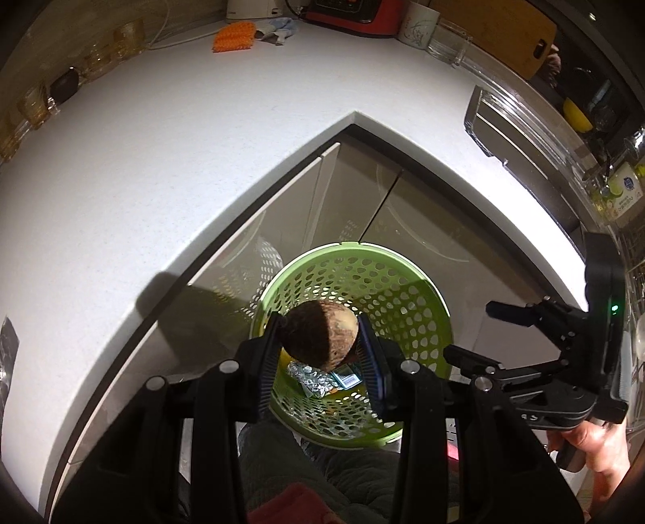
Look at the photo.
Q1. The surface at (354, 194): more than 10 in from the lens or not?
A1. yes

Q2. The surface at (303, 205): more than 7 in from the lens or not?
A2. yes

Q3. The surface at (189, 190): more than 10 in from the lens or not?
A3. no

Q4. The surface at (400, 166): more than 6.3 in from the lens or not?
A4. yes

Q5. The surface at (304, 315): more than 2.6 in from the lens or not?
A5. yes

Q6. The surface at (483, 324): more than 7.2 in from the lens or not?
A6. yes

